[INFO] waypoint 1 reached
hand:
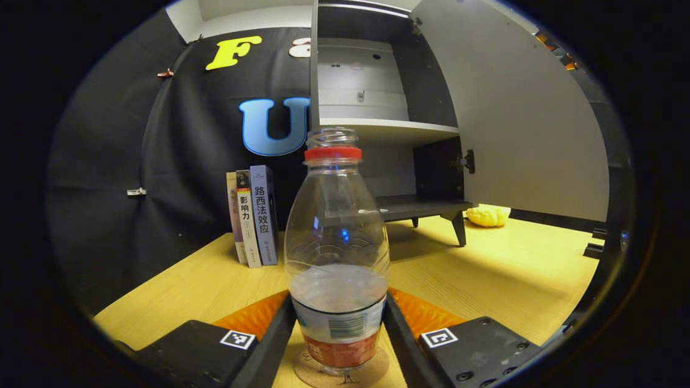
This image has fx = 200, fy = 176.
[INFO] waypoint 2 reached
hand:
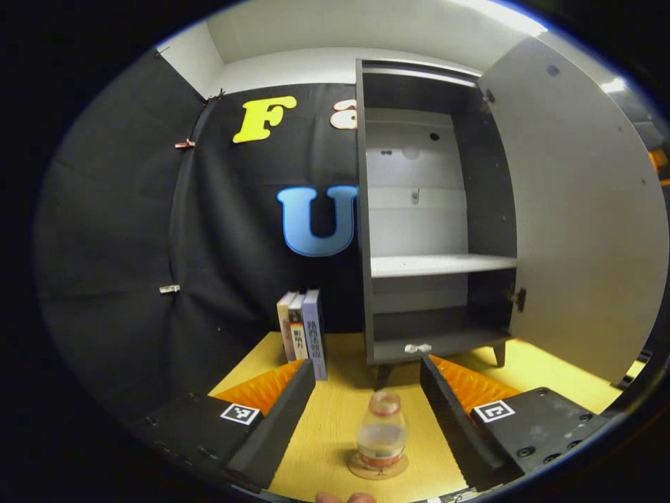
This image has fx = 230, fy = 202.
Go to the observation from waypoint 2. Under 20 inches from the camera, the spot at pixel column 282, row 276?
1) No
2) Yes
1

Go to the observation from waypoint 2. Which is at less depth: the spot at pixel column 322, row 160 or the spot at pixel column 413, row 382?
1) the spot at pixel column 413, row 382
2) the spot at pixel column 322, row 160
1

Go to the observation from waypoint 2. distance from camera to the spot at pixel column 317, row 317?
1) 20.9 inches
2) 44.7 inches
1

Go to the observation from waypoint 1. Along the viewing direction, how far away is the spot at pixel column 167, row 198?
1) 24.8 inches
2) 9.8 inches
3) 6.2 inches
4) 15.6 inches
1

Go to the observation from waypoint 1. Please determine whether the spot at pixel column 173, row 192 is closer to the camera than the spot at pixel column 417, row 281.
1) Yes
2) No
2

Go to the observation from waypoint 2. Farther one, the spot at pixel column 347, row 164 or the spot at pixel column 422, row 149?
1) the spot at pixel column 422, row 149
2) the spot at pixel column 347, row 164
2

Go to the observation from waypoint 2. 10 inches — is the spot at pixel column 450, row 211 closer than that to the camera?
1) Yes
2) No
2

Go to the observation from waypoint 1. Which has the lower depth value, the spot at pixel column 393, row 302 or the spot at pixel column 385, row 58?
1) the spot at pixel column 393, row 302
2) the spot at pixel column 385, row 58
1

